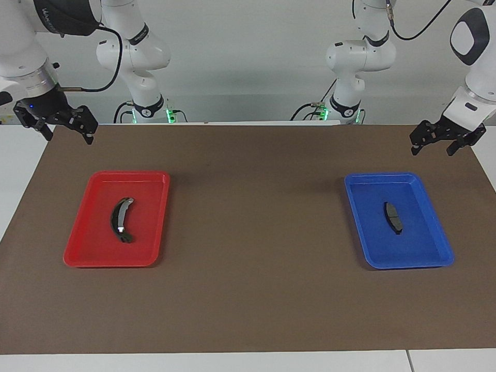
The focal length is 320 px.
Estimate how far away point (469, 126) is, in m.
0.60
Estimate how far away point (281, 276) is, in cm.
89.7
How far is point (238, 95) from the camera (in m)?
1.91
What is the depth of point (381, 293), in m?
0.87
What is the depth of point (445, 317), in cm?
83.9
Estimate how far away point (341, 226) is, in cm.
99.2
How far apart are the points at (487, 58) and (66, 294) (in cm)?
108.9
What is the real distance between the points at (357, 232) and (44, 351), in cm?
89.4
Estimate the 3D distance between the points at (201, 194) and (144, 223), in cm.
20.0
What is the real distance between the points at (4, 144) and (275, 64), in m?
1.30
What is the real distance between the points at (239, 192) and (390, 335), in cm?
58.6
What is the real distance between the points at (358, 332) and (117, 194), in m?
0.82
